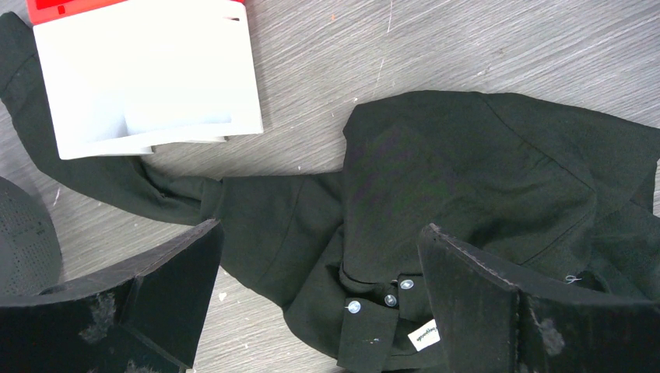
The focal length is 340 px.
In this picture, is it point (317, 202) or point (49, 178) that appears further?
point (49, 178)

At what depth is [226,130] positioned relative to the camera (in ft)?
0.969

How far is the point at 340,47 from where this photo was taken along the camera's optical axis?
0.324m

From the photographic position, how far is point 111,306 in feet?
0.241

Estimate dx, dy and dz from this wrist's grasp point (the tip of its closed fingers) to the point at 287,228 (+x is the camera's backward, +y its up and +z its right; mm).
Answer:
(-176, -19, -34)

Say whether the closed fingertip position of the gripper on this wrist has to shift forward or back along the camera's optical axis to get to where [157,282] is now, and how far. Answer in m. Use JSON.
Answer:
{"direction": "back", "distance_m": 0.056}

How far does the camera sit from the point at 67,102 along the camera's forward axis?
30.9cm

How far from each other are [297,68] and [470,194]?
0.660ft

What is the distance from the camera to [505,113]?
27.0cm

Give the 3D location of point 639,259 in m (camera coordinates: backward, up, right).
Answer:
(-0.262, -0.054, 0.247)

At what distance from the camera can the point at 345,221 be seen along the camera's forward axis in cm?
29.1

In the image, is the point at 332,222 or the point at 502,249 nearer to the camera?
the point at 502,249

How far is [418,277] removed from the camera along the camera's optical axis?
0.296 meters

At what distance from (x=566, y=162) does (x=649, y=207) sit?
0.317ft

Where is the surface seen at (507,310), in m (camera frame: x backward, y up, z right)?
(-0.079, -0.028, 0.043)

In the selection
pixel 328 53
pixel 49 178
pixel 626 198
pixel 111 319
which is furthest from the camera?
pixel 49 178

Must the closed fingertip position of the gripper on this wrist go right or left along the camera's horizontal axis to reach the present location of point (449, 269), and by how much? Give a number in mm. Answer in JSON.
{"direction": "right", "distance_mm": 45}

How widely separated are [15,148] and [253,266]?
348mm

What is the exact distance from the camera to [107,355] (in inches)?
2.84

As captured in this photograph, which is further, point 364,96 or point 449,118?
point 364,96

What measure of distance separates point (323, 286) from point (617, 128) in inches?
10.64

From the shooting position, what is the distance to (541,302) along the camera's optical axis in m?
0.067

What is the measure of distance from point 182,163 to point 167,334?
300mm

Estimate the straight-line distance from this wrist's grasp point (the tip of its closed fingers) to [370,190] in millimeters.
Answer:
140

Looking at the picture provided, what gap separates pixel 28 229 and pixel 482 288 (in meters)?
0.487

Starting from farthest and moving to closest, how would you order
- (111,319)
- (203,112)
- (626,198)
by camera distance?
(203,112) > (626,198) > (111,319)

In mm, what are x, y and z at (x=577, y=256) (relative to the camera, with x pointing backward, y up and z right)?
(-242, -48, 183)
